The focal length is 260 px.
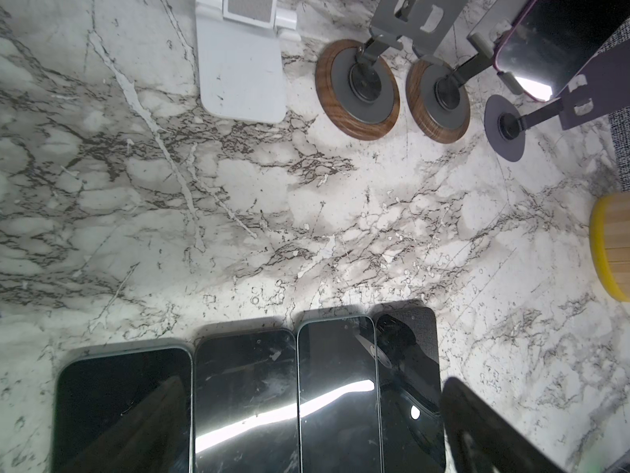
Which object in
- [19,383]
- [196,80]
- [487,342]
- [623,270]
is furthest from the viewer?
[623,270]

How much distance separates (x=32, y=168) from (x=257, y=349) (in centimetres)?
17.7

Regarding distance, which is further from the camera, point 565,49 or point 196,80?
point 565,49

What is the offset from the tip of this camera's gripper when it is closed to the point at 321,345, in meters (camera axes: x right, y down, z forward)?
(0.007, 0.029, 0.118)

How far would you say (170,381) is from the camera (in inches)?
3.33

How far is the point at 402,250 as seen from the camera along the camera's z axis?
0.265 meters

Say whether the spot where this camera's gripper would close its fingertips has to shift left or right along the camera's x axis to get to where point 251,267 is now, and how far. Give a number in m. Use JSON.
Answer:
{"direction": "left", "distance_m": 0.047}

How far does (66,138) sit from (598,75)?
489 mm

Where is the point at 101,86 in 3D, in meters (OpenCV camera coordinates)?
(-0.145, -0.095, 0.179)

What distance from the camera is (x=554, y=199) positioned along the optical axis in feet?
1.267

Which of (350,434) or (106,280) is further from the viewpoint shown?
(350,434)

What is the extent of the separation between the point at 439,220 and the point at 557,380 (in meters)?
0.263

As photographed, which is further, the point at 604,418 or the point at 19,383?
the point at 604,418

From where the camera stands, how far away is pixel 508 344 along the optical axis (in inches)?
12.19

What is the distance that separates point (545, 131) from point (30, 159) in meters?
0.574

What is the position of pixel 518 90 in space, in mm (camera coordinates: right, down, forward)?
(188, -126, 250)

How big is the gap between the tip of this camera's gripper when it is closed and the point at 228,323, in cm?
11.8

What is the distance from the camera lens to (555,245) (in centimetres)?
37.2

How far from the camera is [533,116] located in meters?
0.348

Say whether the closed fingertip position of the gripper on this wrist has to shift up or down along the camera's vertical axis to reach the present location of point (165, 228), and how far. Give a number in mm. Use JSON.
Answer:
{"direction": "up", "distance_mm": 58}

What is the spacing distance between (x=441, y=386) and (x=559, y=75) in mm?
291

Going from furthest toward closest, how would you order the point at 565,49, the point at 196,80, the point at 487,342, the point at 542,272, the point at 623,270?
1. the point at 623,270
2. the point at 542,272
3. the point at 487,342
4. the point at 565,49
5. the point at 196,80

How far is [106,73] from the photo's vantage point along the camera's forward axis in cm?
18.1

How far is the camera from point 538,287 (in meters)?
0.346

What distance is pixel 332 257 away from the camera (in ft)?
0.767

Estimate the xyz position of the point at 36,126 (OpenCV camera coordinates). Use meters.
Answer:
(-0.172, -0.063, 0.162)

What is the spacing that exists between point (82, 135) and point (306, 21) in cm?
20.8
